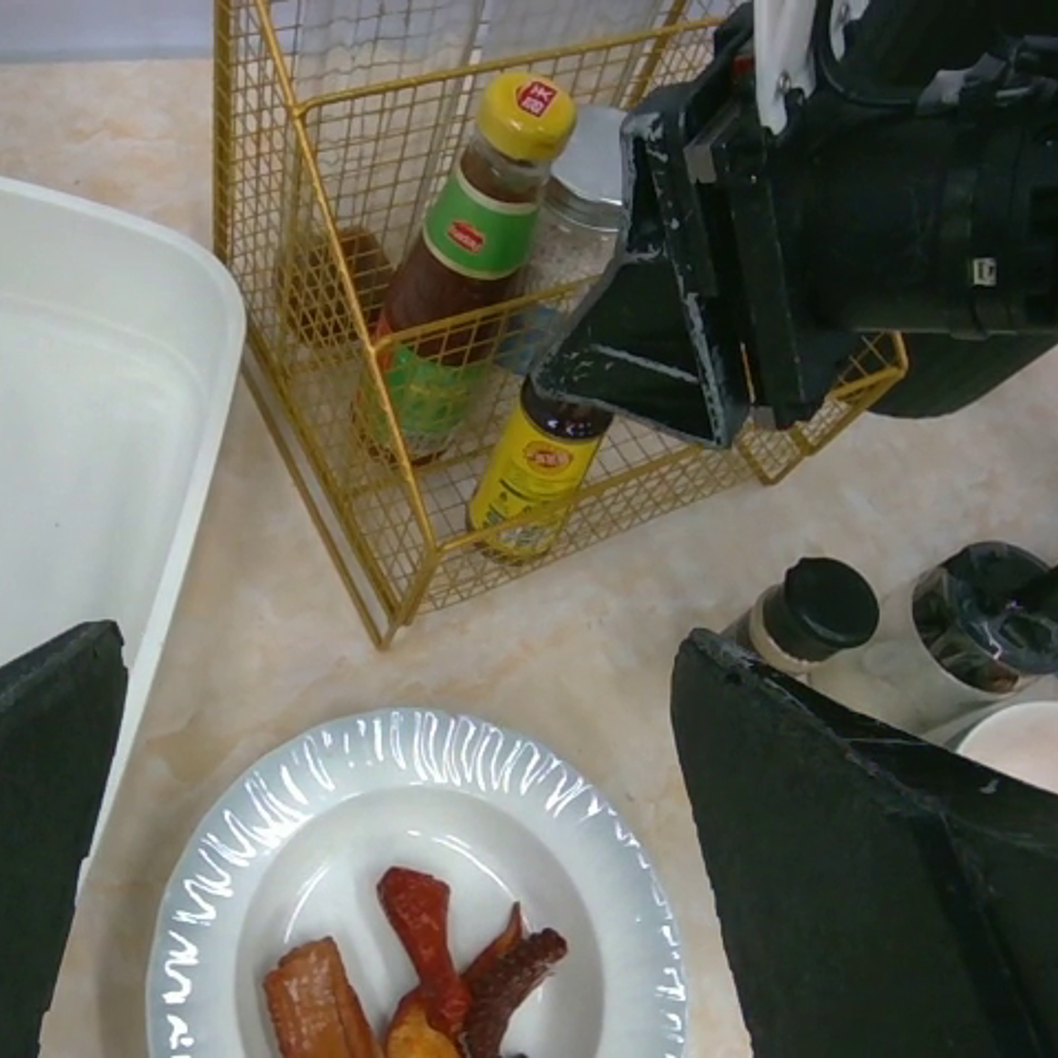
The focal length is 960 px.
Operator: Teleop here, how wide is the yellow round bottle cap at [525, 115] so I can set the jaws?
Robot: 0.031 metres
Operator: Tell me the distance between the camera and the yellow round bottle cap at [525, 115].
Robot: 0.313 metres
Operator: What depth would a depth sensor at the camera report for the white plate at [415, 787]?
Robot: 0.402 metres
